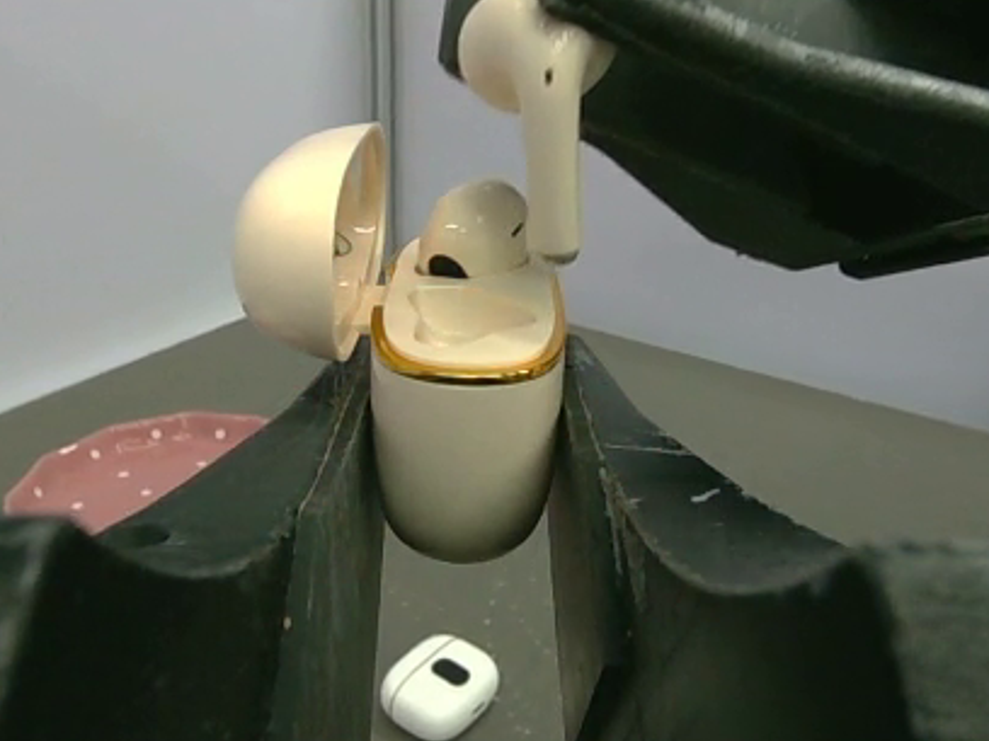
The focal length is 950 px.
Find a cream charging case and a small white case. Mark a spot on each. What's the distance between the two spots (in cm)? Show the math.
Cream charging case: at (466, 349), depth ≈ 10.3 cm
Small white case: at (439, 688), depth ≈ 43.1 cm
Gap across the image ≈ 19.5 cm
Depth gap = 43.1 - 10.3 = 32.8 cm
Distance = √(gap across the image² + depth gap²) = √(19.5² + 32.8²) = 38.2 cm
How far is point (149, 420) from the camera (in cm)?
66.9
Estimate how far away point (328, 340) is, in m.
0.103
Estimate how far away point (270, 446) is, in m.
0.100
